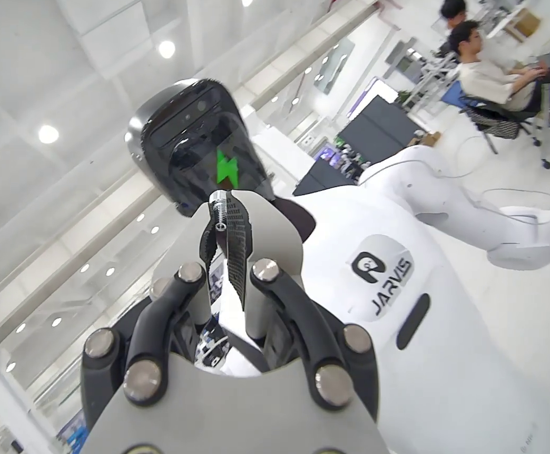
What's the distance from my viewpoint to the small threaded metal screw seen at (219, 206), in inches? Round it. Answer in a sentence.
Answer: The z-distance from the camera to the small threaded metal screw seen at (219, 206) is 5 inches.
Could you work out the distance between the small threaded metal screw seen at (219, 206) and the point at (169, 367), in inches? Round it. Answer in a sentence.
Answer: The vector from the small threaded metal screw seen at (219, 206) to the point at (169, 367) has a length of 3 inches.
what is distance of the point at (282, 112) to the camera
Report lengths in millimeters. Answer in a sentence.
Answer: In camera coordinates, the point at (282, 112) has a depth of 5919 millimeters.
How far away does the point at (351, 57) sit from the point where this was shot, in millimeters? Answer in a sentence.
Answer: The point at (351, 57) appears at a camera distance of 5285 millimeters.
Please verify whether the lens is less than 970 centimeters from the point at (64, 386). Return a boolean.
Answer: true
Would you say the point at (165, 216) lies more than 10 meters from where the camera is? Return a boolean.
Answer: false
